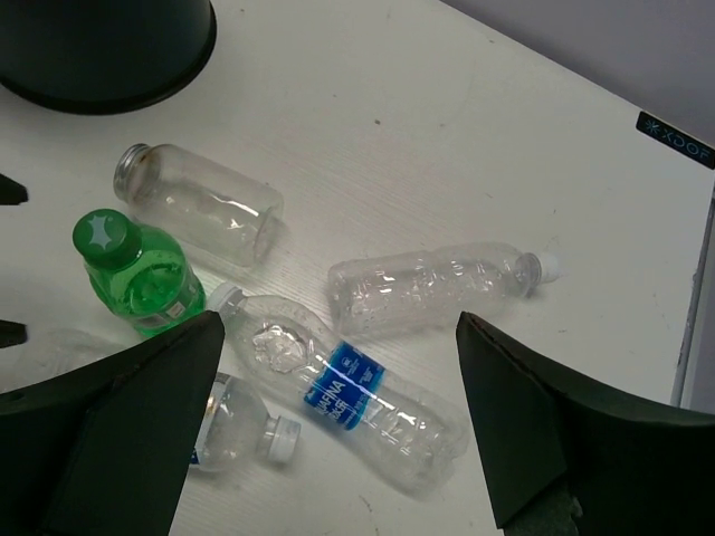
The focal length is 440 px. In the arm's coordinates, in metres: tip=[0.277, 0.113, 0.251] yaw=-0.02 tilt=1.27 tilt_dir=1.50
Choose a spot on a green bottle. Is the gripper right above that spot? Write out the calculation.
Green bottle: pixel (142, 278)
Going straight down, the gripper lands at: (310, 389)
Offset right in the picture ≈ -0.108 m
Offset up in the picture ≈ 0.053 m
Picture right, in the arm's axes = (cos(yaw), sin(yaw)) = (cos(-0.02), sin(-0.02)) = (1.000, -0.020)
Picture up, in the arm's axes = (-sin(yaw), cos(yaw)) = (0.020, 1.000)
Move = offset right * picture right + offset up * picture up = -0.108 * (1.000, -0.020) + 0.053 * (0.020, 1.000) = (-0.107, 0.055) m
Goal = tip + move = (0.277, 0.113) + (-0.107, 0.055) = (0.170, 0.168) m
Length of the move = sqrt((-0.107)^2 + 0.055^2) = 0.120 m
Lined up (within 0.02 m)? 0.120 >= 0.02, so no
